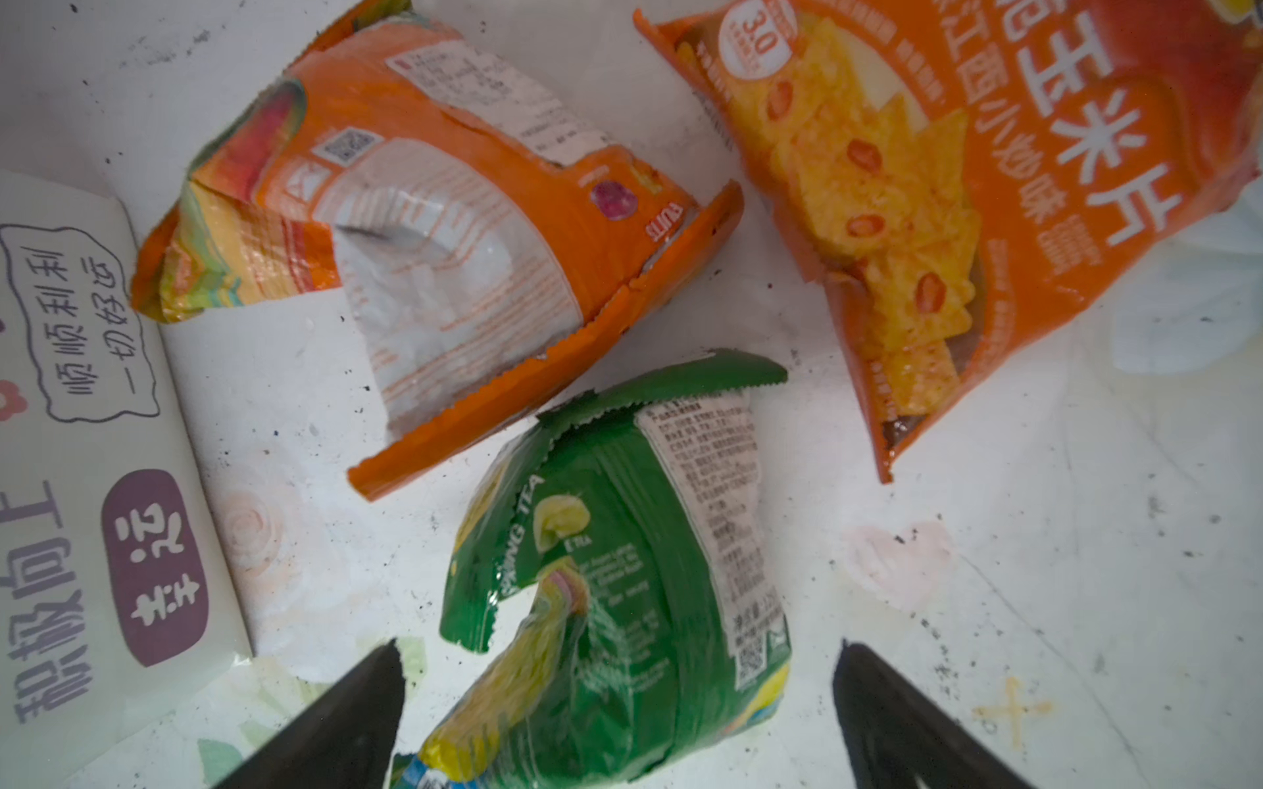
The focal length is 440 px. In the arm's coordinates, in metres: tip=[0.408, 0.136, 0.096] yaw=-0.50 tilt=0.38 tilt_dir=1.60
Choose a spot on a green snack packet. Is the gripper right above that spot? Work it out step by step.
Green snack packet: pixel (616, 567)
Where the gripper would land: (614, 670)
Offset right in the image ≈ 0.001 m
Offset up in the image ≈ 0.021 m
Image right, in the arm's axes = (cos(yaw), sin(yaw)) = (cos(-0.50), sin(-0.50)) = (0.878, -0.479)
Image up, in the arm's axes = (-sin(yaw), cos(yaw)) = (0.479, 0.878)
Move = offset right × image right + offset up × image up = 0.001 × (0.878, -0.479) + 0.021 × (0.479, 0.878) = (0.011, 0.018) m
New position = tip + move = (0.408, 0.136) + (0.011, 0.018) = (0.419, 0.154) m
Length of the move = √(0.011² + 0.018²) = 0.021 m
Lined up (within 0.02 m)? 0.021 ≥ 0.02, so no
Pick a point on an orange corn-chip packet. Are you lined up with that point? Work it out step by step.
Orange corn-chip packet: pixel (958, 178)
Where the gripper would land: (614, 670)
Offset right in the image ≈ 0.080 m
Offset up in the image ≈ 0.104 m
Image right, in the arm's axes = (cos(yaw), sin(yaw)) = (cos(-0.50), sin(-0.50)) = (0.878, -0.479)
Image up, in the arm's axes = (-sin(yaw), cos(yaw)) = (0.479, 0.878)
Move = offset right × image right + offset up × image up = 0.080 × (0.878, -0.479) + 0.104 × (0.479, 0.878) = (0.120, 0.053) m
New position = tip + move = (0.408, 0.136) + (0.120, 0.053) = (0.528, 0.189) m
Length of the move = √(0.120² + 0.053²) = 0.131 m
Lined up (within 0.02 m)? 0.131 ≥ 0.02, so no
